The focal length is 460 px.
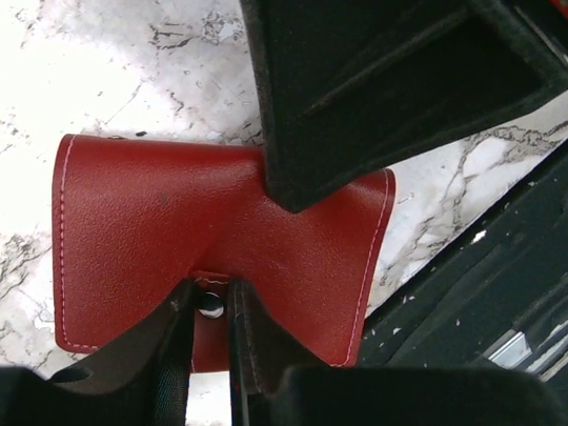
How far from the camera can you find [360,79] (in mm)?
105

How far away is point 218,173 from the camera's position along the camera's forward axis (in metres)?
0.141

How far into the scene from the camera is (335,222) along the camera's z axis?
0.147m

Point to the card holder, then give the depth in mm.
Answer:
[143, 227], 139 mm

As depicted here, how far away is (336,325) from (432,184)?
0.205 feet

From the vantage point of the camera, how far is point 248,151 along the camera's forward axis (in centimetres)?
14.5

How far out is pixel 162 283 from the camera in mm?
144

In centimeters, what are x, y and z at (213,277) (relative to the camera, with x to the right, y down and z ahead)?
(-2.3, 2.1, 14.5)

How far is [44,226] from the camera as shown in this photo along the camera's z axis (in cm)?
15.3

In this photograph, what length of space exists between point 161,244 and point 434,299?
0.359ft

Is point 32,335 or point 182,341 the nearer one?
point 182,341

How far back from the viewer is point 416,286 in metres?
0.182

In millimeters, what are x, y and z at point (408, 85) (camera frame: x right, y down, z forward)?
(27, -28, 105)

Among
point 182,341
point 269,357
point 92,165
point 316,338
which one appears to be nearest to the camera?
point 269,357

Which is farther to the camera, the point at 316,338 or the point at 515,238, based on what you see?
the point at 515,238

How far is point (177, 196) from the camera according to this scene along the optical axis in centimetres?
13.9

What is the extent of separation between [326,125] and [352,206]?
0.118 ft

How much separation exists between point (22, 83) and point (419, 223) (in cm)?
14.6
